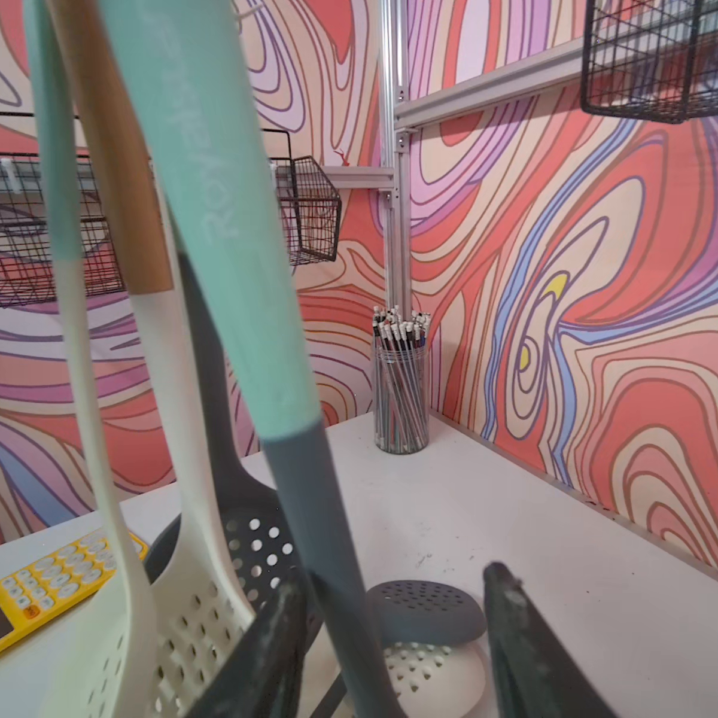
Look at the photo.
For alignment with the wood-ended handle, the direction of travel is left.
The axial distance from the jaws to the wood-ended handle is 9.7 centimetres.
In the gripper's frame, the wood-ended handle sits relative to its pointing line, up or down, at 8.6 centimetres up.
